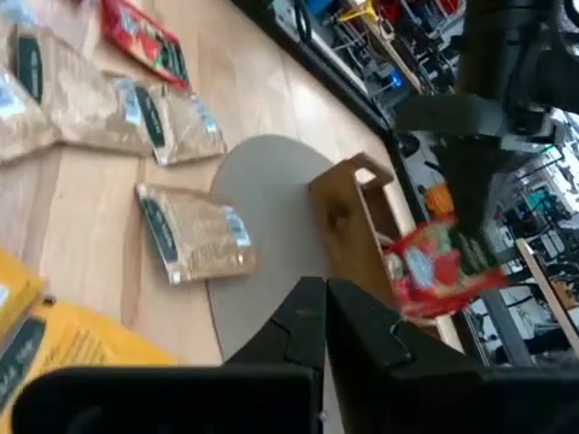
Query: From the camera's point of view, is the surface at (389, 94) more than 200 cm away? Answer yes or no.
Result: Yes.
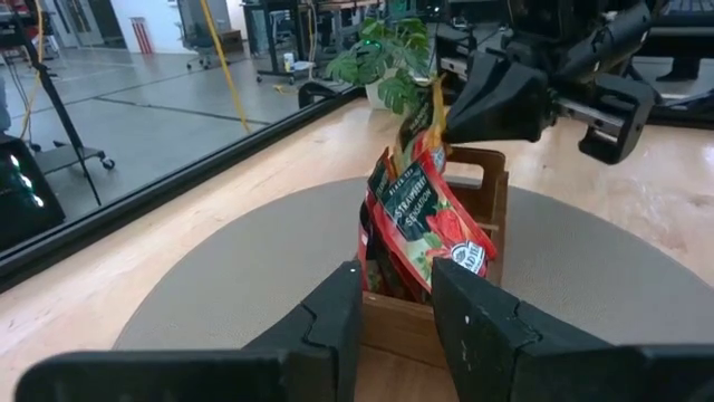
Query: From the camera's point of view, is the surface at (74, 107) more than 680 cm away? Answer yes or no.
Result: No.
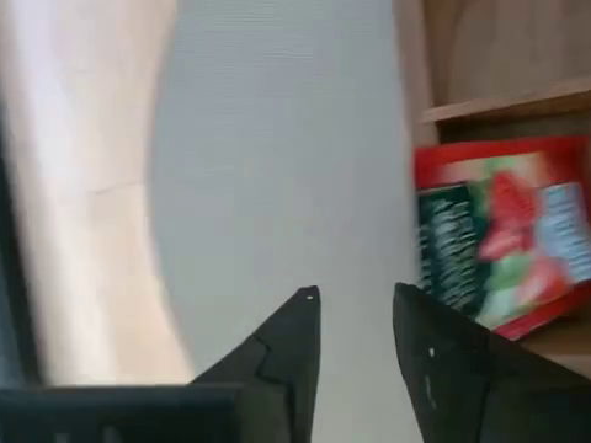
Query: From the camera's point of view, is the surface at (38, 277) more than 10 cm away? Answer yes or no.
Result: Yes.
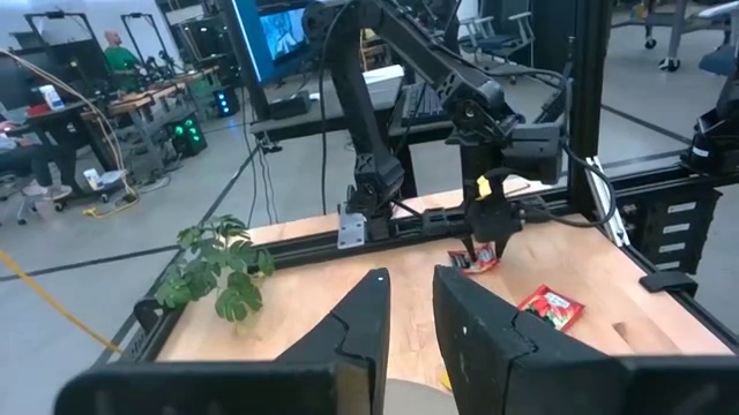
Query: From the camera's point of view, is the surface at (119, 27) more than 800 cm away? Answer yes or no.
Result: No.
